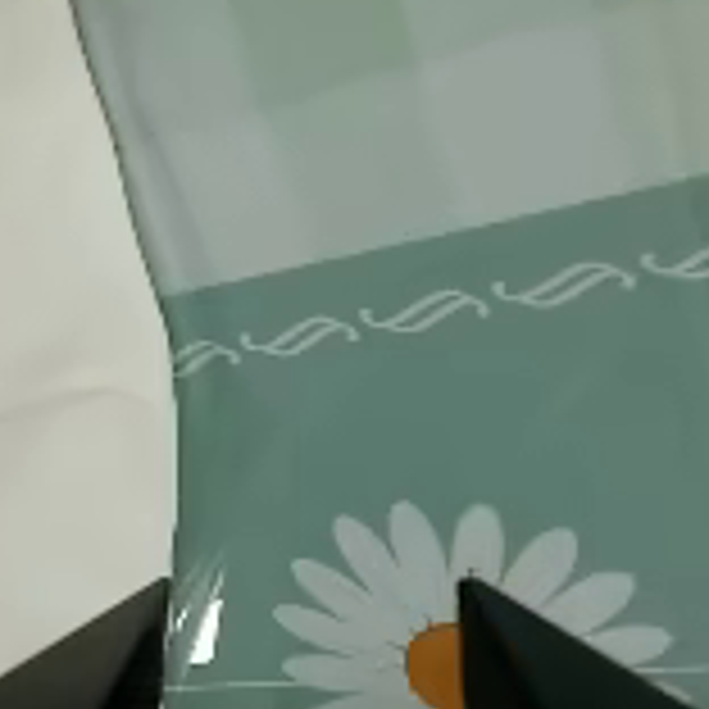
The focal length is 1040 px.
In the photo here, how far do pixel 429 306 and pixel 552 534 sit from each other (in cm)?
7.9

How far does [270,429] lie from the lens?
31.8 centimetres

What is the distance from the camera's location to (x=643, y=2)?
24.5 cm

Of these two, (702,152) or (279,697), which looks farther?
(279,697)

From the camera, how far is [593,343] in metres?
0.281

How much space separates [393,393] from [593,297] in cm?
6.3

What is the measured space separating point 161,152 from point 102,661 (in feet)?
0.567

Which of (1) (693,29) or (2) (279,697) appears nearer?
(1) (693,29)

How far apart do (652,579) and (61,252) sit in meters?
0.200

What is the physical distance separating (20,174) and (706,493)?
215 millimetres

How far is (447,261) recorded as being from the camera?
0.282m

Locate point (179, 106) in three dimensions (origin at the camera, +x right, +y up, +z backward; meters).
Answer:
(-0.047, 0.067, -0.282)

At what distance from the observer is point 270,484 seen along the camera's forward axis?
0.326m

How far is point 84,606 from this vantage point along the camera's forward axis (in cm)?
37.6

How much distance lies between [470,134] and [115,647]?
0.163 m

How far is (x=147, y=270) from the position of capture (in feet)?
1.002

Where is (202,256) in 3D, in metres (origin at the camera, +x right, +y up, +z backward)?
(-0.044, 0.028, -0.299)

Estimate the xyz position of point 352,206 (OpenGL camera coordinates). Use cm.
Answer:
(-0.1, 4.0, -28.2)

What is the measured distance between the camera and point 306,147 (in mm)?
278

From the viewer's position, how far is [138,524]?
0.345m
